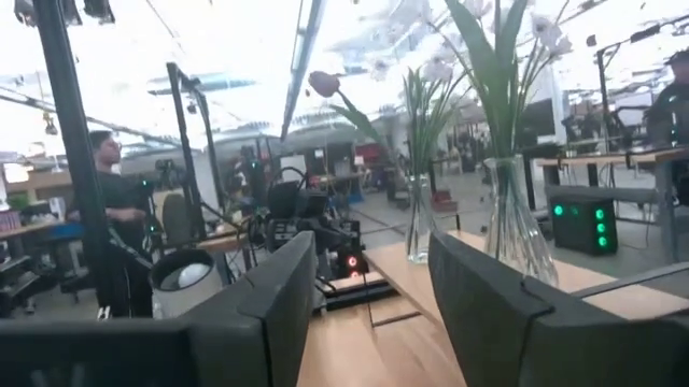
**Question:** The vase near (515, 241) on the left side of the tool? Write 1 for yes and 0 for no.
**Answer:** 0

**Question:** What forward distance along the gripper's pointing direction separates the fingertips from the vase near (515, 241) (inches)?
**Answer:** 7.3

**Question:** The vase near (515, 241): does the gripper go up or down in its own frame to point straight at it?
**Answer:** down

